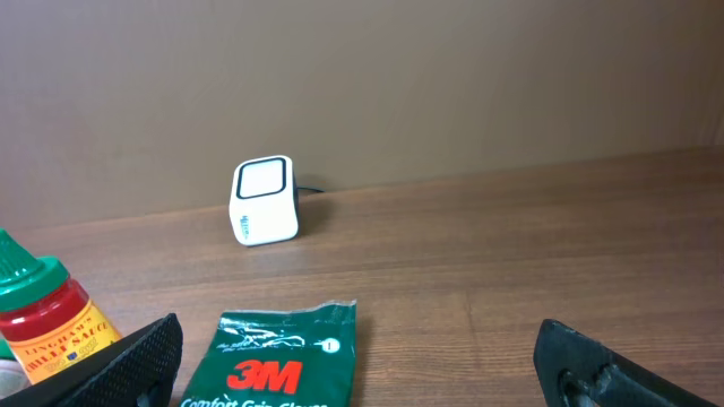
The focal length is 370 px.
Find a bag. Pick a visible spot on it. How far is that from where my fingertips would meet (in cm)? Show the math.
Where the fingertips would meet: at (357, 336), depth ≈ 9.5 cm
Bag: at (277, 362), depth ≈ 30.4 cm
Ahead = object depth − fingertip depth = 30.4 − 9.5 = 20.9 cm
Right of the fingertips ≈ -6.7 cm
Down from the fingertips ≈ 9.8 cm
Straight-line distance = √(ahead² + right² + down²) = √(20.9² + (-6.7)² + 9.8²) = 24.0 cm
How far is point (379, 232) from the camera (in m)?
0.50
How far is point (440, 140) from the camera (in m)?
0.60
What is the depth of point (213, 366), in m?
0.31
